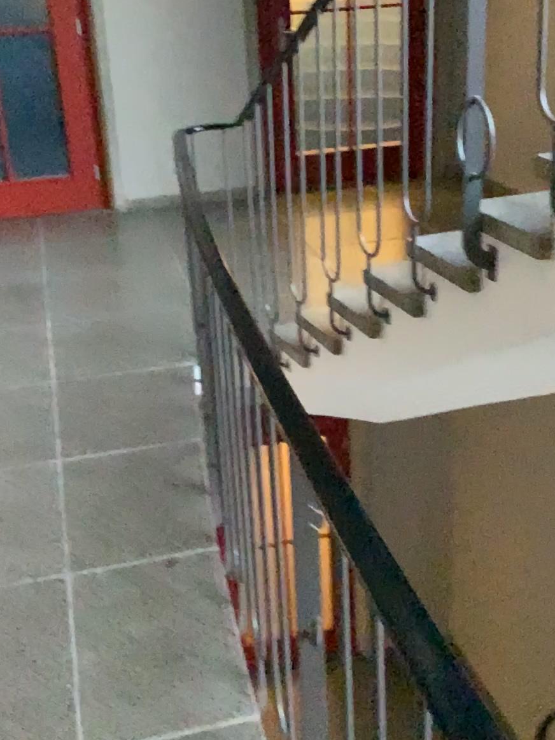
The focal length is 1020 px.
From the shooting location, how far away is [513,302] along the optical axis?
7.70 ft

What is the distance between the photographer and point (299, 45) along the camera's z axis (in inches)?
123

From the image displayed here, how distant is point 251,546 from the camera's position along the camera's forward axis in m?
2.21

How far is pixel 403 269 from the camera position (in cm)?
284

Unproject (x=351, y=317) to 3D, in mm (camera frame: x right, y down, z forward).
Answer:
(239, -170, 3266)

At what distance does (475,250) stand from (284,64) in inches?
45.9

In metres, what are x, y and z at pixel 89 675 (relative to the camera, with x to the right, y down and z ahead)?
(-0.44, 0.71, 2.36)

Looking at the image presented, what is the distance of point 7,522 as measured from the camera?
3.02 meters

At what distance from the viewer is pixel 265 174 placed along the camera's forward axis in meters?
3.53

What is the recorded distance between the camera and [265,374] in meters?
2.05

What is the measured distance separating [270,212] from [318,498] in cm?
234

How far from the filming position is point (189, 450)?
11.2 ft

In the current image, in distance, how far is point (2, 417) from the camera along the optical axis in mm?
3693

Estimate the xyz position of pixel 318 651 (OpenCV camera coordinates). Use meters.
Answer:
(0.07, 0.45, 1.64)
